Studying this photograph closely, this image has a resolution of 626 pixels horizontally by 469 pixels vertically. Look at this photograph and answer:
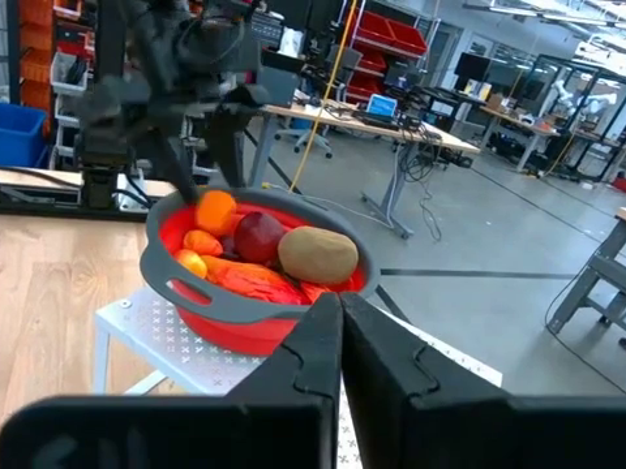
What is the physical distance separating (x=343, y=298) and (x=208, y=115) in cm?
33.3

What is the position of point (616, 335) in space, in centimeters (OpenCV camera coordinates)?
(204.3, 68.3, 291.0)

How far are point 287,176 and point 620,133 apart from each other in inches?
183.17

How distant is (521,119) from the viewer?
566.8cm

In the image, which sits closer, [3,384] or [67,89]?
[3,384]

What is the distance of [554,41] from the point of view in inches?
219.41

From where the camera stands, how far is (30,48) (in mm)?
2422

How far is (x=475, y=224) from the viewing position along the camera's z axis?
4088 millimetres

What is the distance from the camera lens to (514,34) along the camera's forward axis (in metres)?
5.593

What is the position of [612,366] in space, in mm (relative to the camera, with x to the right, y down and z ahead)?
(1762, 782, 2540)

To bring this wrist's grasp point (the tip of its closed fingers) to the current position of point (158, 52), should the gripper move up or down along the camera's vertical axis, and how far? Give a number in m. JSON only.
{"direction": "up", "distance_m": 0.165}

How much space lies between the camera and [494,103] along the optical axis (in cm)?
568.5

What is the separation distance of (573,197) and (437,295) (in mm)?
4119

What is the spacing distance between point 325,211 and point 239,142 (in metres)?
0.114

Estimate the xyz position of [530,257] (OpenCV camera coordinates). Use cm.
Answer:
(189.5, 20.1, 376.3)

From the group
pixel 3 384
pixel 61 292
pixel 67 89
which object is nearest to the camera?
pixel 3 384

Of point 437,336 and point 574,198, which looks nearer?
point 437,336

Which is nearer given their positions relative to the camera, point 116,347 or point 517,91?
point 116,347

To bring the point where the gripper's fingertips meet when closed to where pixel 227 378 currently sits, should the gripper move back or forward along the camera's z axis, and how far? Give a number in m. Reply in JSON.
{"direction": "forward", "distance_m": 0.208}

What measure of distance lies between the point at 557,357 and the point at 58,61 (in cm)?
314.6

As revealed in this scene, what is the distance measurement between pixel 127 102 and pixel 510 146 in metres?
6.646

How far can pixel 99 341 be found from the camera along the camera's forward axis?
0.344m

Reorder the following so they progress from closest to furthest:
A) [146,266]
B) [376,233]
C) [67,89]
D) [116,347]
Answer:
1. [146,266]
2. [116,347]
3. [67,89]
4. [376,233]

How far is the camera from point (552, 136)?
578.9 cm

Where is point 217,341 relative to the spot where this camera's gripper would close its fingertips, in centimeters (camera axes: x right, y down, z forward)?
(-8.3, 6.6, 22.4)

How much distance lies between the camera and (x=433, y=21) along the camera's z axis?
214.66 inches

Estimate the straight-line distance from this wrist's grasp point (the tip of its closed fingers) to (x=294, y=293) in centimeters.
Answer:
24.3
